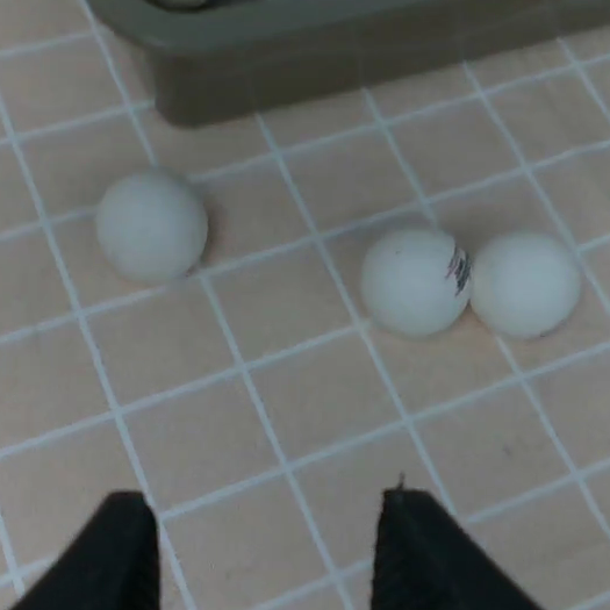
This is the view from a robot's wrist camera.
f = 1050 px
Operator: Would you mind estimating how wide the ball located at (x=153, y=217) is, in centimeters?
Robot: 3.8 centimeters.
